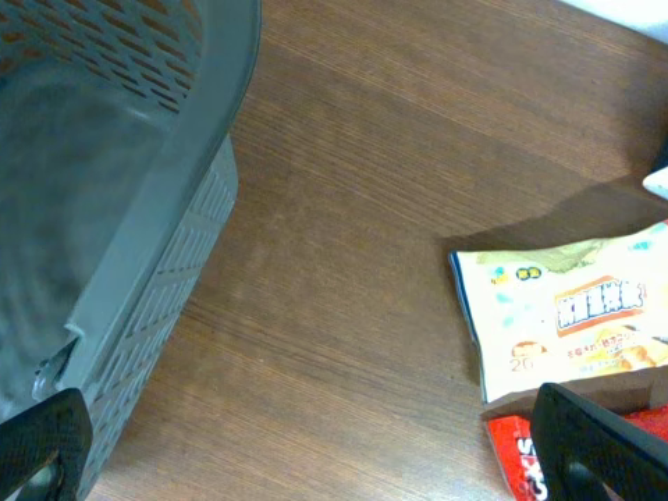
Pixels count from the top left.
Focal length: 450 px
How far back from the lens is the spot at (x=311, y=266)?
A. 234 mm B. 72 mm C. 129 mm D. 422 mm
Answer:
D
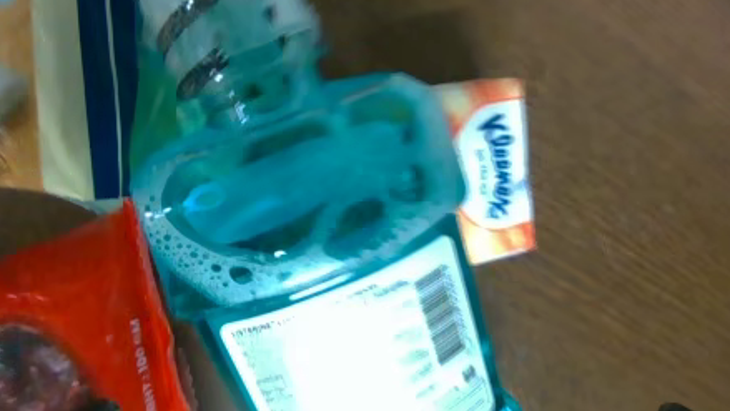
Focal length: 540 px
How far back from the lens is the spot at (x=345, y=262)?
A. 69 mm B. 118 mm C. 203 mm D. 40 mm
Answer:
B
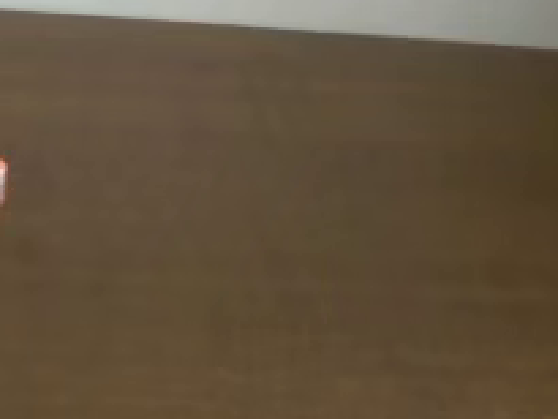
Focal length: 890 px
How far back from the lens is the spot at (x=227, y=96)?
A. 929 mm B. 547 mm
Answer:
B
